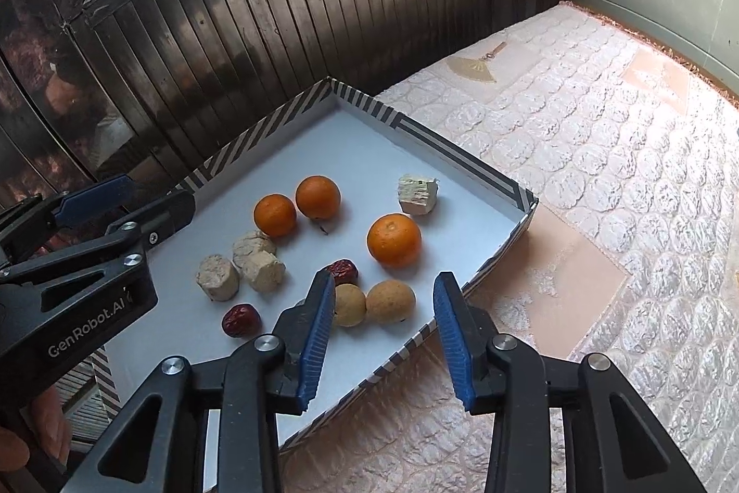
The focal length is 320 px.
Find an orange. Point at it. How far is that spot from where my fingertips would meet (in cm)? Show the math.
Where the fingertips would meet: at (381, 288), depth ≈ 12.9 cm
Orange: at (395, 238), depth ≈ 19.1 cm
Forward = object depth - fingertip depth = 19.1 - 12.9 = 6.2 cm
Right of the fingertips ≈ 0.9 cm
Down from the fingertips ≈ -1.4 cm
Straight-line distance = √(forward² + right² + down²) = √(6.2² + 0.9² + (-1.4)²) = 6.4 cm
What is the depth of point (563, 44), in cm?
34.7
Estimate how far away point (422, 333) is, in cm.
15.4
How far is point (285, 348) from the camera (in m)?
0.078
